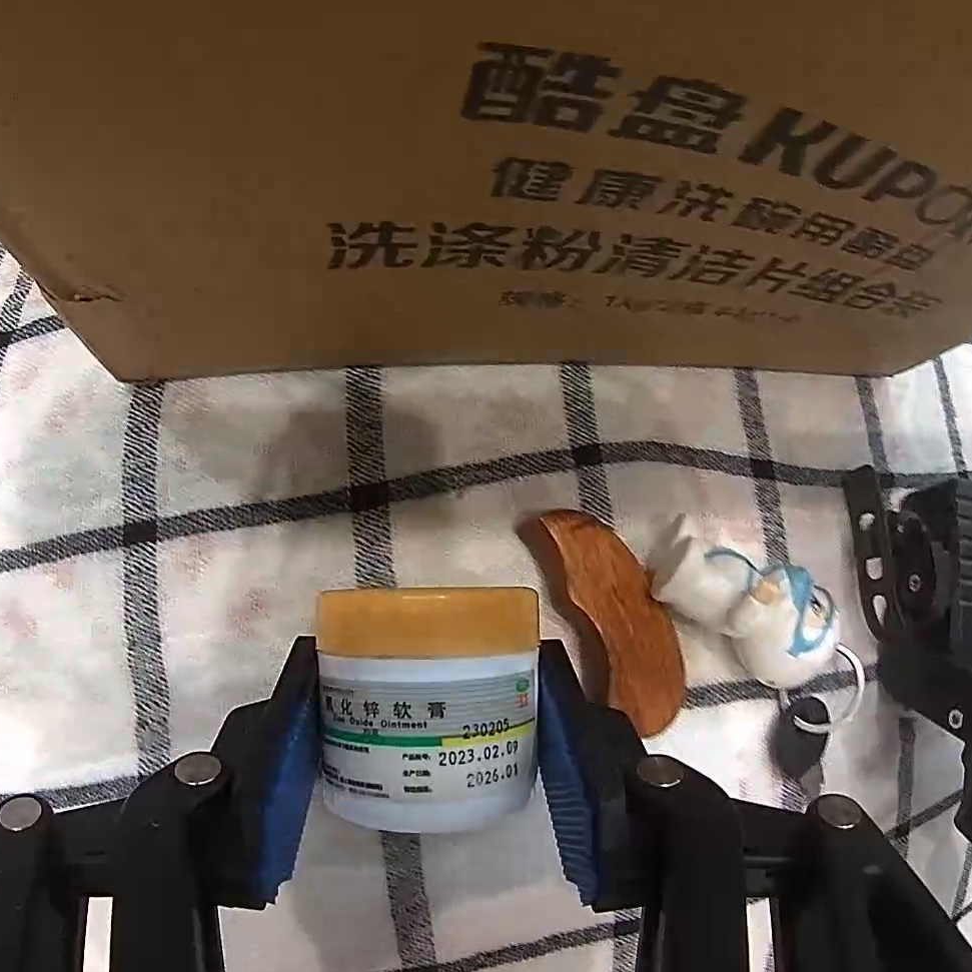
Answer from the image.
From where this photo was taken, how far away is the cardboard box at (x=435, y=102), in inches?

Roughly 2.3 in from the viewpoint.

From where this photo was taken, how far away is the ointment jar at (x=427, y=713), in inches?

Roughly 3.5 in from the viewpoint.

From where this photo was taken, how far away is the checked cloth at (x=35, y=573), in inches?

Roughly 4.8 in from the viewpoint.

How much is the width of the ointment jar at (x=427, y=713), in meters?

Around 0.036 m across.

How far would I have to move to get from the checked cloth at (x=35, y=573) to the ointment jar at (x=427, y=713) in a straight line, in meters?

roughly 0.097 m

